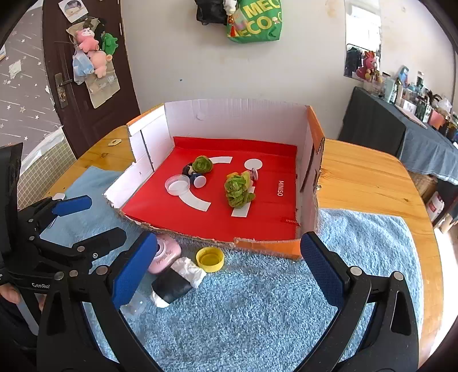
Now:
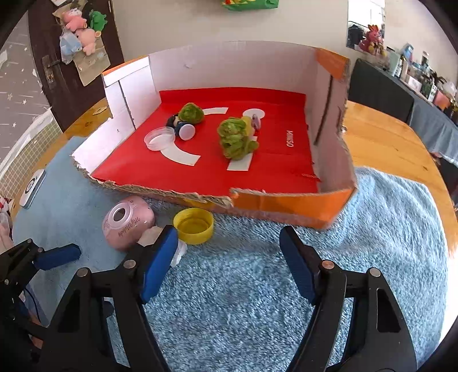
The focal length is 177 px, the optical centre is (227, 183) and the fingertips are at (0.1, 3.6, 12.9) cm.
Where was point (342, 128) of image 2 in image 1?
[317, 187]
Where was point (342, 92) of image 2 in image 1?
[318, 160]
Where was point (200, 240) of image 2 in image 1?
[214, 270]
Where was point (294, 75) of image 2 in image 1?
[289, 130]
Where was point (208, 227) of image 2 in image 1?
[220, 261]
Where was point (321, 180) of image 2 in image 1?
[300, 225]
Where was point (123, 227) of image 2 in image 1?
[160, 258]
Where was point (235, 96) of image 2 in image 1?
[238, 146]
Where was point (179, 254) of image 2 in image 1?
[199, 278]
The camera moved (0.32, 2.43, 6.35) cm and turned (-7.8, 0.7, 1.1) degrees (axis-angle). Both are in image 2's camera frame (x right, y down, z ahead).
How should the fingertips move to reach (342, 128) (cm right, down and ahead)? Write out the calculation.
In image 1: (317, 187)
Lens distortion: too large to triangulate
Estimated depth ≈ 12.3 cm
Right of the camera ≈ 9.9 cm
Down from the camera ≈ -4.6 cm
From the fingertips = (right, down, depth) - fingertips = (9.9, -4.6, 12.3) - (0.1, 3.6, 12.9) = (9.8, -8.2, -0.6) cm
Would closing now pinch that exact spot? no
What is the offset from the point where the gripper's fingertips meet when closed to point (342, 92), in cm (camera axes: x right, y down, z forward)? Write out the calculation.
In image 1: (318, 160)
Lens distortion: too large to triangulate
Estimated depth ≈ 11.0 cm
Right of the camera ≈ 9.5 cm
Down from the camera ≈ -7.5 cm
From the fingertips = (right, down, depth) - fingertips = (9.5, -7.5, 11.0) - (0.1, 3.6, 12.9) = (9.4, -11.1, -1.9) cm
Would closing now pinch that exact spot? no
